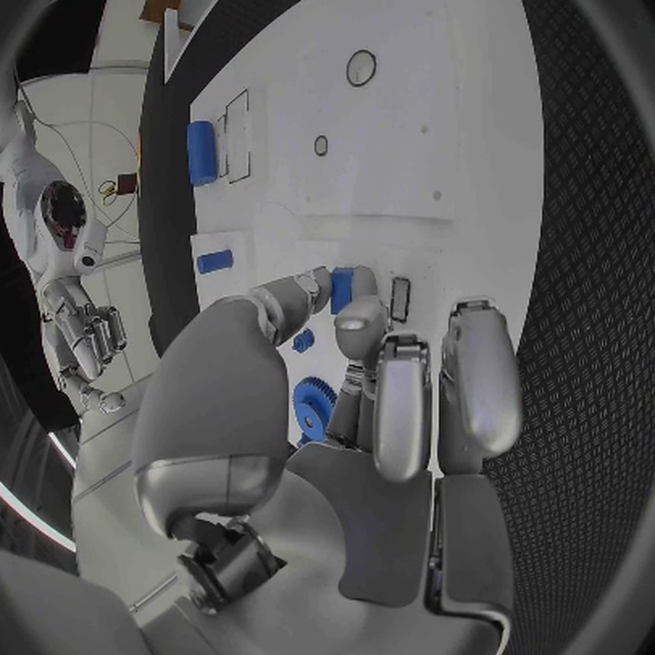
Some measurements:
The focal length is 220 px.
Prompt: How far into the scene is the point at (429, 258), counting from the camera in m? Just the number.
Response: 0.112

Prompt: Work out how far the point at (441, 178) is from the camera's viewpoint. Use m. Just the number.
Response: 0.094

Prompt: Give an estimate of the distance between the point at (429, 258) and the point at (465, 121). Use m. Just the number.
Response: 0.064

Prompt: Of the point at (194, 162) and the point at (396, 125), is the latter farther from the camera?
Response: No

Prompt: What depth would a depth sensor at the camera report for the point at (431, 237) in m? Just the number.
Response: 0.111

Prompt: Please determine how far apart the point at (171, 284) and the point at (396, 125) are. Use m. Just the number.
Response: 0.535

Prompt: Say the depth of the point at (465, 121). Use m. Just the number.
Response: 0.080

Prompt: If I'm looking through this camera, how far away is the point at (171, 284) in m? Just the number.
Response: 0.438

